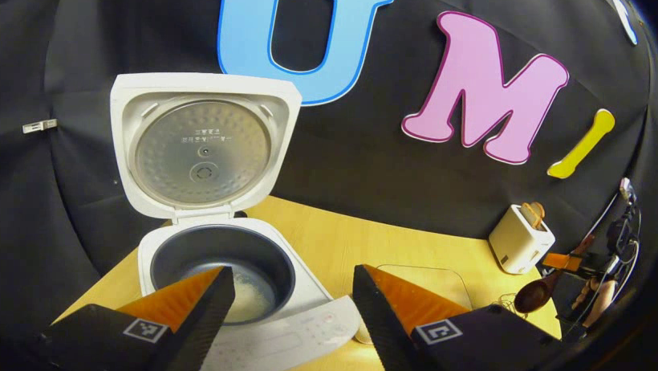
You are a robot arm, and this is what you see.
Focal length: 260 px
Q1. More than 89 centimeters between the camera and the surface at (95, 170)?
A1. No

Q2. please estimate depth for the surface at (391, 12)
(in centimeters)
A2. 33.7

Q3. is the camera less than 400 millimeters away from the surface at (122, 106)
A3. Yes

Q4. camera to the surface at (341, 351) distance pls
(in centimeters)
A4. 37.3

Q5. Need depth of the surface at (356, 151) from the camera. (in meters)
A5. 0.557

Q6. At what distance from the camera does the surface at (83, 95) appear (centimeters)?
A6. 39.4

